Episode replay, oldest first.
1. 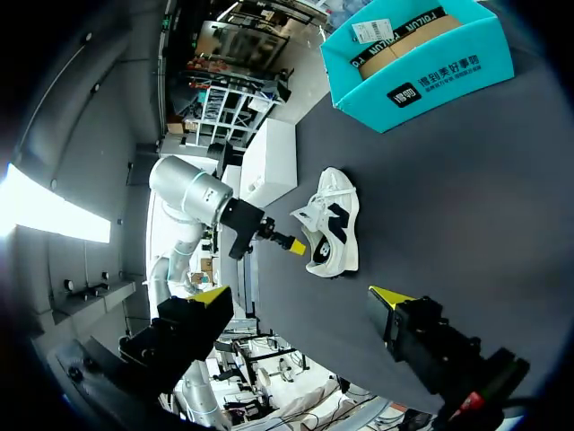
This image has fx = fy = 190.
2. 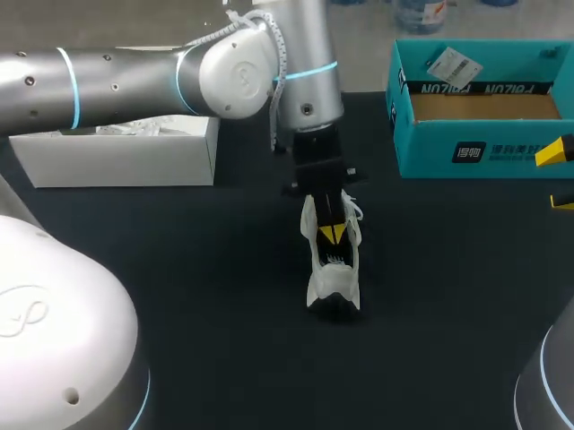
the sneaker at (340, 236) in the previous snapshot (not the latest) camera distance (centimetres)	43.7
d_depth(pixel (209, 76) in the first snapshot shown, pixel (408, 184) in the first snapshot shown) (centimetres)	188.7
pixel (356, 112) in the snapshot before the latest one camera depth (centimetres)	33.0
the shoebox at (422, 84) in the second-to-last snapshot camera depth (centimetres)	21.7
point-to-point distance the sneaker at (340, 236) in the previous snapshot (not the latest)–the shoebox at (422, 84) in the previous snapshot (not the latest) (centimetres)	37.6
